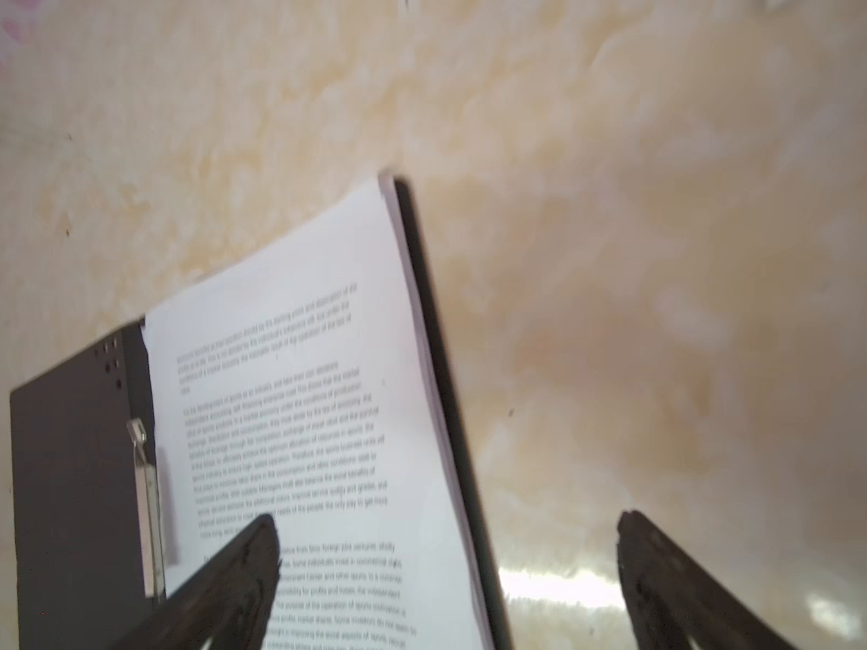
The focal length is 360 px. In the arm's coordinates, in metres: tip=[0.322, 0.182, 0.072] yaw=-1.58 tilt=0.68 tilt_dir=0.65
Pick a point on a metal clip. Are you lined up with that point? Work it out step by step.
Metal clip: pixel (147, 493)
Going straight down, the gripper lands at: (509, 465)
Error right in the image ≈ -0.226 m
Error up in the image ≈ -0.038 m
Image right, in the arm's axes = (cos(yaw), sin(yaw)) = (cos(-1.58), sin(-1.58)) = (-0.009, -1.000)
Image up, in the arm's axes = (-sin(yaw), cos(yaw)) = (1.000, -0.009)
Move = error right × image right + error up × image up = -0.226 × (-0.009, -1.000) + (-0.038) × (1.000, -0.009) = (-0.036, 0.226) m
Target = tip + move = (0.322, 0.182) + (-0.036, 0.226) = (0.286, 0.408) m
Length of the move = √((-0.036)² + 0.226²) = 0.229 m
Lined up (within 0.02 m)? 0.229 ≥ 0.02, so no
